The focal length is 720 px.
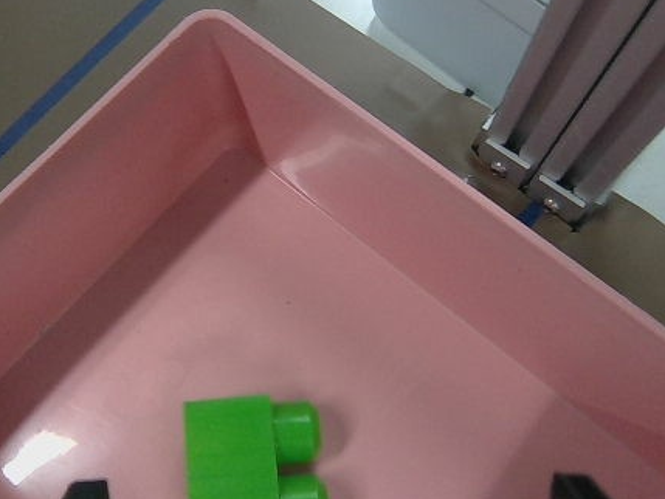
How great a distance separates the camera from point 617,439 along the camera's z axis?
0.334 meters

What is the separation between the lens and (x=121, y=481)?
325mm

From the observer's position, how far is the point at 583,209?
0.348 m

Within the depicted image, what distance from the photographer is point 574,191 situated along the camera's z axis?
13.60 inches

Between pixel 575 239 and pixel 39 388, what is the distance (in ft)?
0.894

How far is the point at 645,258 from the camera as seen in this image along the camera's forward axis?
0.365 metres

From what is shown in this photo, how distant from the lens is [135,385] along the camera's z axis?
33.9cm

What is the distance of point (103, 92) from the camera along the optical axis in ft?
1.285

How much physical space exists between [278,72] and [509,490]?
20.8 centimetres

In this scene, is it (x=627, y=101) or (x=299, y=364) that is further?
(x=299, y=364)

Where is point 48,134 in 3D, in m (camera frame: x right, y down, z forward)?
(-0.156, -0.064, 0.384)

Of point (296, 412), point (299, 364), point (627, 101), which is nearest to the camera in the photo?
point (627, 101)

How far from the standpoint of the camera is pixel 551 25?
26.9 cm

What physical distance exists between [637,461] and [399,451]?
0.106 m

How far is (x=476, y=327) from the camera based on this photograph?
1.139 feet

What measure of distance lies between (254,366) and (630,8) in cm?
21.6

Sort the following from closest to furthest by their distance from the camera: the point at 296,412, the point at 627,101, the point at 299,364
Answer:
the point at 627,101
the point at 296,412
the point at 299,364

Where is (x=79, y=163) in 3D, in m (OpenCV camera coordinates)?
(-0.103, -0.035, 0.286)

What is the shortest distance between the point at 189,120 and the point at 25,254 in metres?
0.096

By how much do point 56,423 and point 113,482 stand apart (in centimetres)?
3.9

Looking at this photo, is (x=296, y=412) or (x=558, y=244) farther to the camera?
(x=558, y=244)

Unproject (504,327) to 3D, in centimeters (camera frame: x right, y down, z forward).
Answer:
(7.6, 3.5, 32.5)

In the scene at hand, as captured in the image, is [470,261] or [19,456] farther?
[19,456]
